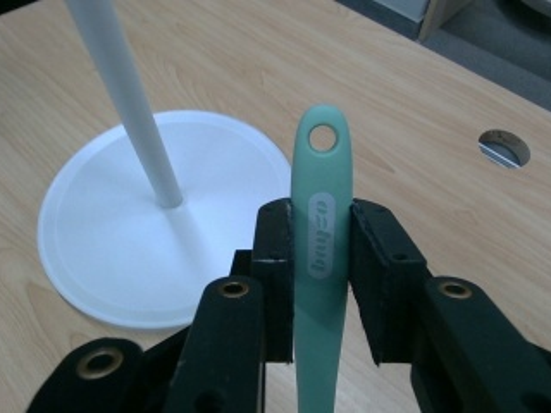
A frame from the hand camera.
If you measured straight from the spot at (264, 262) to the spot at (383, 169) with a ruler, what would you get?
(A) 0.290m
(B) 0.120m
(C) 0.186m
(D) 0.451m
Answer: (A)
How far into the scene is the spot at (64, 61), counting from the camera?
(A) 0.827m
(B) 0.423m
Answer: (B)
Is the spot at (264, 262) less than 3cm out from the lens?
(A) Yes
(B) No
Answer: (B)
